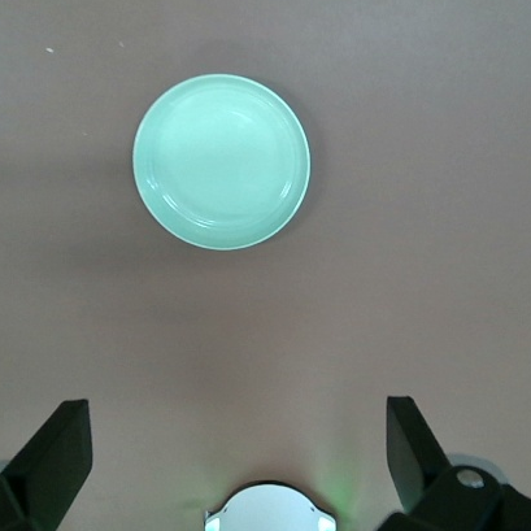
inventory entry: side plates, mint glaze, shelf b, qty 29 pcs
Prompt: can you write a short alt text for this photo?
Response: a round, glossy dish seen from above on a plain surface, with dark gripper fingers at the bottom corners.

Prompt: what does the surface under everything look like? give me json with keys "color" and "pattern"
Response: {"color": "greyish brown", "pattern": "plain"}

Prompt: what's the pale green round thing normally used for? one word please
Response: eating

Prompt: I need to line up with the pale green plate near [222, 161]. How far sideways? Answer in inches.
Response: 1.6 in left.

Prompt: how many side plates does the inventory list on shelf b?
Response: 29 pcs

Prompt: how far do the fingers have to go forward to get to the pale green plate near [222, 161]
Answer in inches.
Response: Roughly 17.0 in.

Prompt: From the camera's perspective on the wrist, up or down to point at the pale green plate near [222, 161]?
Response: Up.

